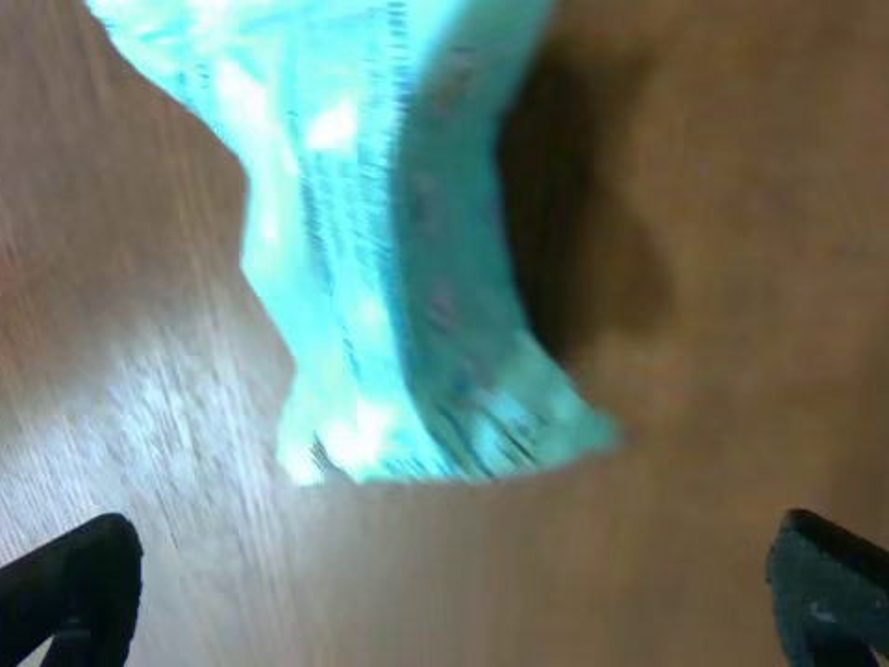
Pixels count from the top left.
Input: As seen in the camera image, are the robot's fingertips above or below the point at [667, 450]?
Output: Below.
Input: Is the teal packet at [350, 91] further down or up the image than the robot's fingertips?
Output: Up.
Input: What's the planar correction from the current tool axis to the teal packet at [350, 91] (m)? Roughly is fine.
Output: 0.02 m to the left / 0.07 m up.
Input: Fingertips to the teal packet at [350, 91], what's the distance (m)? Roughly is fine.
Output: 0.07 m.
